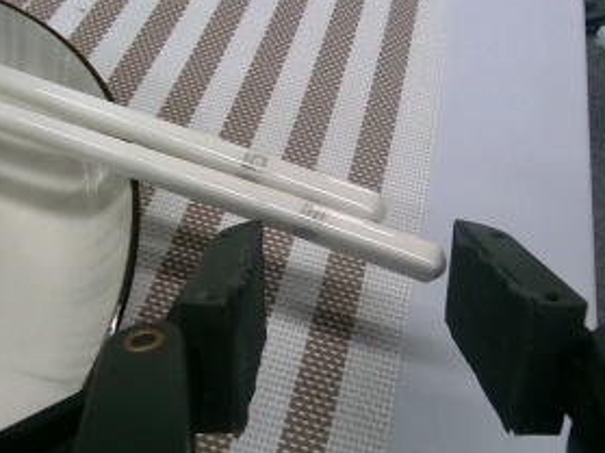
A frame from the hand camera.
Operator: Which one's further back, pixel (x=543, y=330) or pixel (x=96, y=29)?
Robot: Pixel (x=96, y=29)
Operator: What is the distance between the camera and pixel (x=391, y=9) in cm?
Robot: 19.9 cm
Operator: Pixel (x=215, y=180) and pixel (x=263, y=395): which one is nearer to the camera?
Robot: Pixel (x=215, y=180)
Operator: Determine the distance from pixel (x=391, y=9) to pixel (x=215, y=180). (in cm)
Robot: 14.8 cm
Operator: What's the distance from my viewpoint to pixel (x=280, y=254) in cm?
Robot: 13.9 cm
